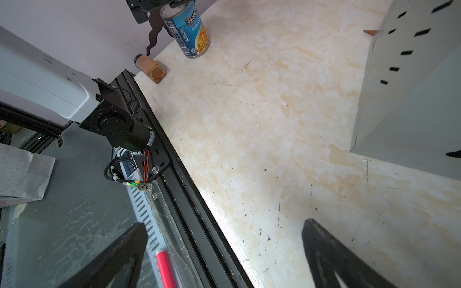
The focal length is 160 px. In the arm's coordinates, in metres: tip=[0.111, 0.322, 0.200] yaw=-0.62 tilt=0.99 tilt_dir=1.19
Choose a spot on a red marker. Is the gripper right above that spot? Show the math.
Red marker: at (160, 254)
Where the gripper would land: (263, 226)
Offset right in the image ≈ -0.171 m
Offset up in the image ≈ -0.037 m
Image right, in the arm's axes = (cos(yaw), sin(yaw)) = (cos(-0.62), sin(-0.62)) = (0.814, -0.581)
Image up, in the arm's axes = (-sin(yaw), cos(yaw)) = (0.581, 0.814)
Move = offset right × image right + offset up × image up = -0.171 × (0.814, -0.581) + (-0.037) × (0.581, 0.814) = (-0.161, 0.069) m
New position = tip + move = (0.111, 0.322) + (-0.161, 0.069) = (-0.050, 0.391) m
Distance to move = √((-0.161)² + 0.069²) = 0.175 m
Lined up (within 0.02 m)? 0.175 ≥ 0.02, so no
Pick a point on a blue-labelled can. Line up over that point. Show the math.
Blue-labelled can: at (181, 18)
Where the gripper would land: (263, 226)
Offset right in the image ≈ -0.120 m
Offset up in the image ≈ 0.394 m
Image right, in the arm's axes = (cos(yaw), sin(yaw)) = (cos(-0.62), sin(-0.62)) = (0.814, -0.581)
Image up, in the arm's axes = (-sin(yaw), cos(yaw)) = (0.581, 0.814)
Move = offset right × image right + offset up × image up = -0.120 × (0.814, -0.581) + 0.394 × (0.581, 0.814) = (0.131, 0.390) m
New position = tip + move = (0.111, 0.322) + (0.131, 0.390) = (0.242, 0.712) m
Distance to move = √(0.131² + 0.390²) = 0.411 m
Lined up already (within 0.02 m)? 0.411 ≥ 0.02, so no
